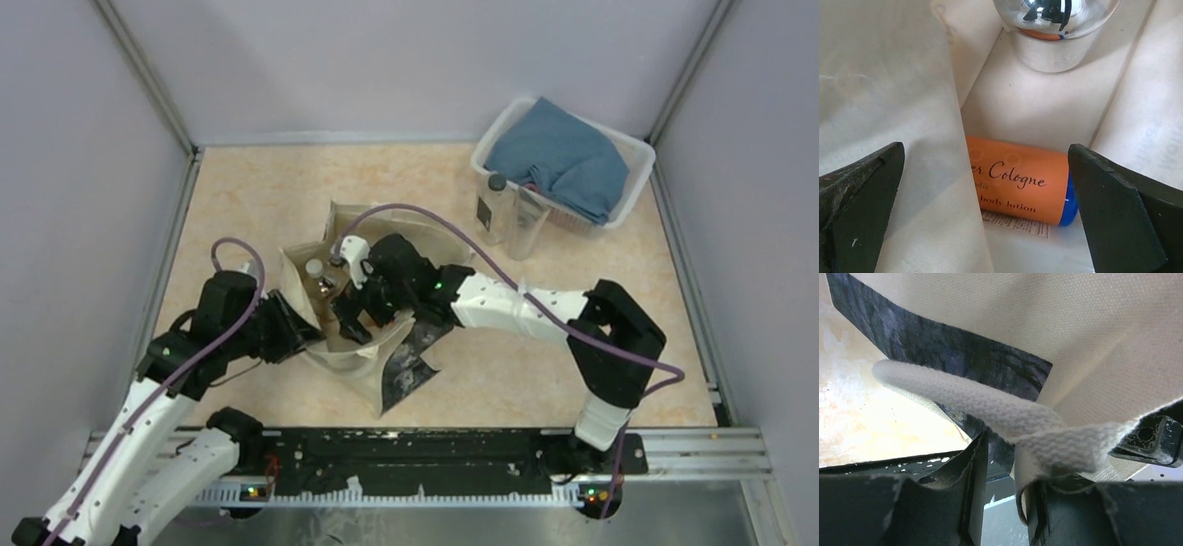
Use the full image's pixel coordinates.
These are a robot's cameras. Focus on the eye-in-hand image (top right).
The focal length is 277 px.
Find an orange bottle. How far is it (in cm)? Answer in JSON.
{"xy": [1018, 182], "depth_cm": 19.1}
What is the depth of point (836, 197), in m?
0.084
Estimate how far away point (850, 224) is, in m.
0.093
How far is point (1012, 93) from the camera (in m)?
0.260
